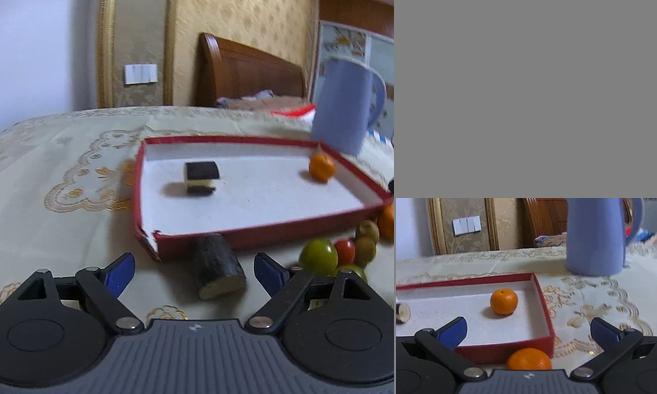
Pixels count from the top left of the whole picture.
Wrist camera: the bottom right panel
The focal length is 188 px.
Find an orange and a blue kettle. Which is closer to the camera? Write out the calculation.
Orange: at (503, 301), depth ≈ 27.0 cm
Blue kettle: at (596, 224), depth ≈ 38.2 cm
Depths: 27.0 < 38.2
Closer to the camera: orange
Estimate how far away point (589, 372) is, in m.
0.056
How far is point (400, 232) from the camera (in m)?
0.877
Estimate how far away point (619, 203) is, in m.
0.376
